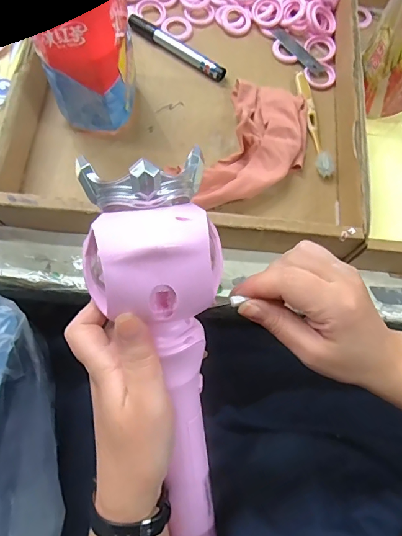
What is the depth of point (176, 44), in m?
0.474
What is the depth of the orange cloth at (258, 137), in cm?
43.5
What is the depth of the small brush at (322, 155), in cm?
45.7
